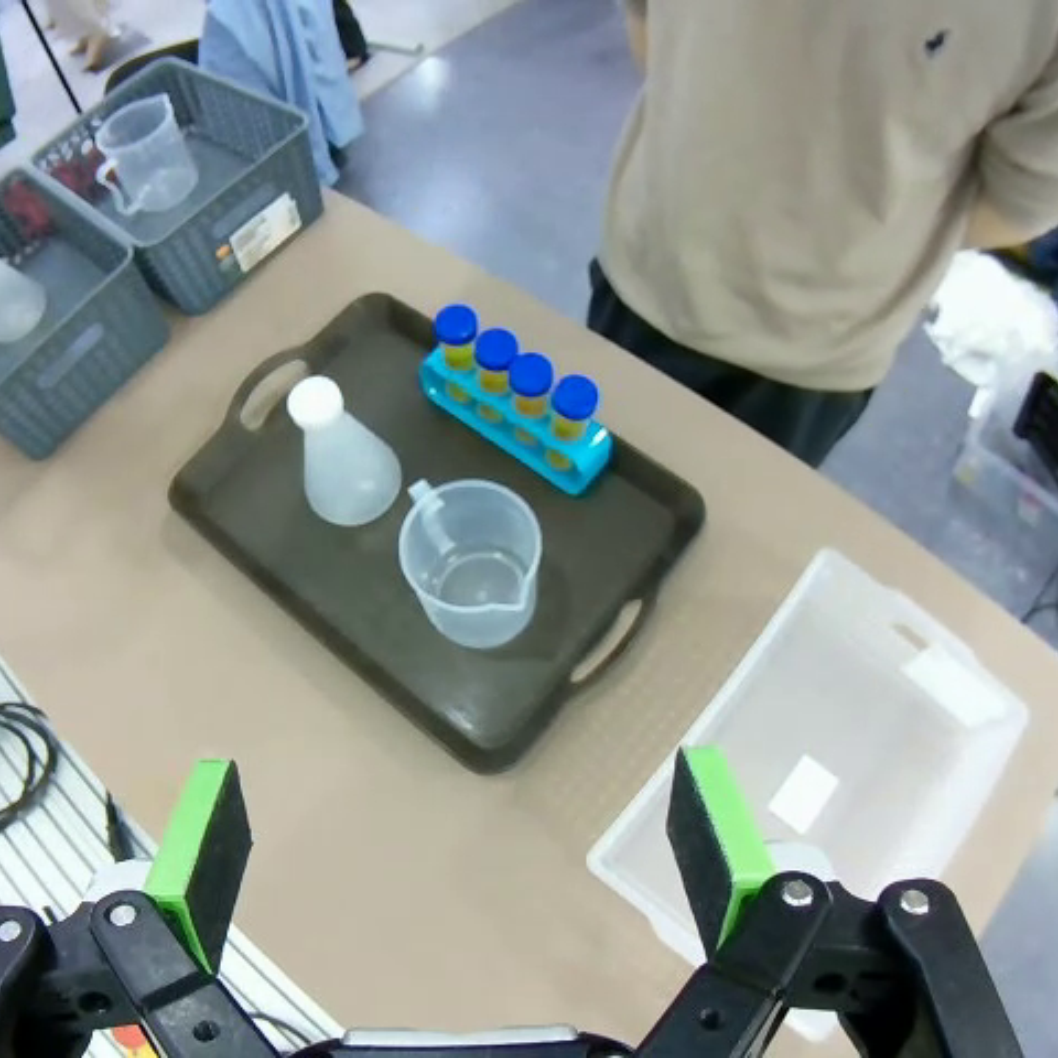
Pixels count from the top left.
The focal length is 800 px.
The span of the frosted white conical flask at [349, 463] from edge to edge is 6.3 cm.
